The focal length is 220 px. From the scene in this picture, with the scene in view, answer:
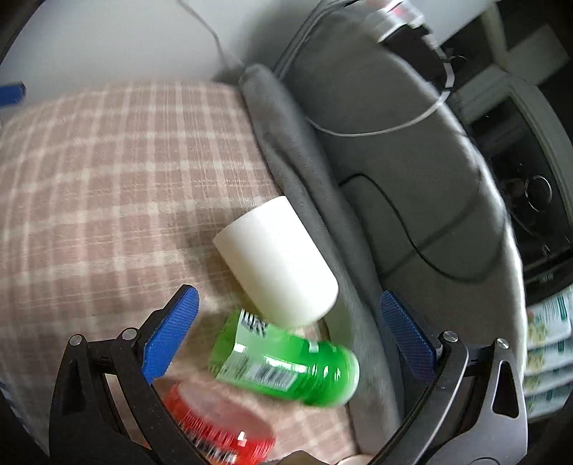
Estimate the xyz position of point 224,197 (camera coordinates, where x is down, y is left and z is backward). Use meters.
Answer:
(-0.030, 0.066, -0.223)

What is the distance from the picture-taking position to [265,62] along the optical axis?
12.86 inches

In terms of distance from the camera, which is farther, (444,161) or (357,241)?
(357,241)

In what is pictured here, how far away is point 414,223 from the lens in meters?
0.180

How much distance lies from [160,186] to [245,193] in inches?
3.64

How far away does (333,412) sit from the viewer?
182 millimetres

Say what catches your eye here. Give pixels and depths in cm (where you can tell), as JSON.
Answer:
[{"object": "red-capped container", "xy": [222, 422]}, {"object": "green bottle", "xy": [287, 361], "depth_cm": 13.2}, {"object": "cup", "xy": [278, 259], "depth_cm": 15.2}]

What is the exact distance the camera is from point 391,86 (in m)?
0.173

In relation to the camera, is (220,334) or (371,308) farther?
(371,308)

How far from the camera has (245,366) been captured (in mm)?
120

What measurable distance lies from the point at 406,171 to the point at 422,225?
0.174 ft

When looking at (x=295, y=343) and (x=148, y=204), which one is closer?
(x=295, y=343)

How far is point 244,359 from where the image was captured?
0.121 meters

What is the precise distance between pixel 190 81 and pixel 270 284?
12.45 inches

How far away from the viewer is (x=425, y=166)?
6.42 inches

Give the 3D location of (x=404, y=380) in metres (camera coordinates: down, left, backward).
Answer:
(0.181, -0.137, -0.185)

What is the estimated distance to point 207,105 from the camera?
25.9 cm

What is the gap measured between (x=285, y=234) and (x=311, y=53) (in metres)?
0.281
